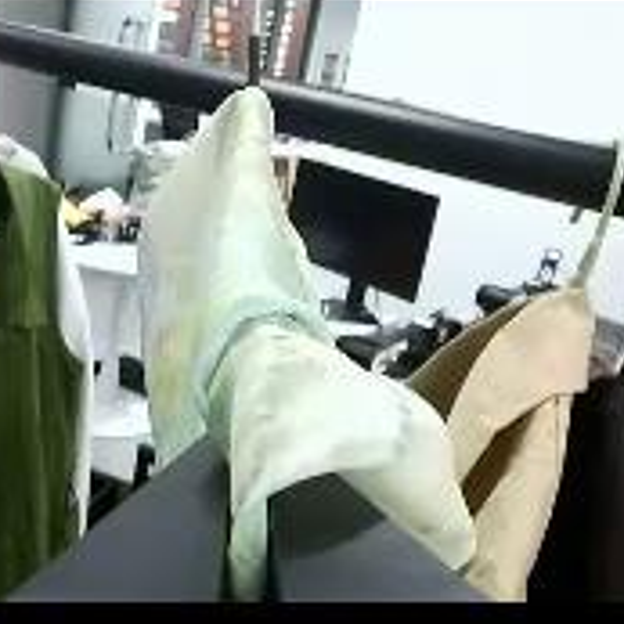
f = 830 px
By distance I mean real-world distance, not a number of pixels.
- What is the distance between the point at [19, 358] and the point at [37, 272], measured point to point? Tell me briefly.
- Straight line: 0.115 m.
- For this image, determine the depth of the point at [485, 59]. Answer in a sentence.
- Its depth is about 4.687 m.
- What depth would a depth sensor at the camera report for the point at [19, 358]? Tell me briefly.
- 1.042 m, roughly.
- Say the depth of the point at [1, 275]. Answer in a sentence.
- The depth is 1.024 m.
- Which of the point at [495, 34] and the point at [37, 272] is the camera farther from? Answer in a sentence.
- The point at [495, 34] is the farther one.
